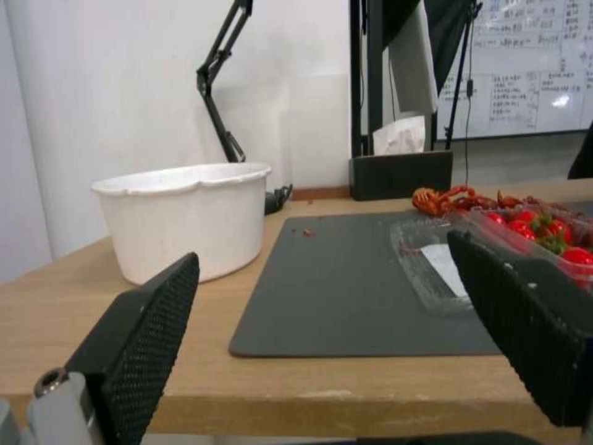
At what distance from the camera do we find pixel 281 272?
1.177 ft

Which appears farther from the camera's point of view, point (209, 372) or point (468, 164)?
point (468, 164)

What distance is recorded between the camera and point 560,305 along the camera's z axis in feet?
0.243

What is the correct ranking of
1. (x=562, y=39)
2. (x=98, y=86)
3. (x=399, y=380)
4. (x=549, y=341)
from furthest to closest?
(x=562, y=39) > (x=98, y=86) > (x=399, y=380) > (x=549, y=341)

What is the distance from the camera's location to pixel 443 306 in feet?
0.803

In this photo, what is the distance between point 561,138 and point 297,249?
3.008 m

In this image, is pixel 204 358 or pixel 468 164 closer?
pixel 204 358

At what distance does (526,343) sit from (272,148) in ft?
2.472

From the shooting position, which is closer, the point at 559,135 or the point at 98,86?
the point at 98,86

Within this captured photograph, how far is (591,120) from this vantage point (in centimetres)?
228.5

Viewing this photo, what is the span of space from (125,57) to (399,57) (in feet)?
3.854

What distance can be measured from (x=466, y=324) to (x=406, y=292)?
0.204 feet

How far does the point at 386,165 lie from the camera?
679 millimetres

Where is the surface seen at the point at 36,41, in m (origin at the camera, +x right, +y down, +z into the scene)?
(-0.702, -0.373, 0.817)

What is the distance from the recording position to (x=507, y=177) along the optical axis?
252.7cm

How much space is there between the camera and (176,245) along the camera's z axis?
32.5 cm

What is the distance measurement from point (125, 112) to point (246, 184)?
2.171 ft

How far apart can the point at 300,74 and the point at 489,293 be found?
737 mm

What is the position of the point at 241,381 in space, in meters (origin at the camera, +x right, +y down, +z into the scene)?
(-0.036, 0.079, 0.201)

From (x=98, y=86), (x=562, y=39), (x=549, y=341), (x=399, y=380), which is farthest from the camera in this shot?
(x=562, y=39)

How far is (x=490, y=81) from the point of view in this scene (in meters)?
2.287

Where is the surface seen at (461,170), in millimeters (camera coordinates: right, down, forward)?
(1428, -344, 2553)

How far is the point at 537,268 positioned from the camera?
0.284 ft
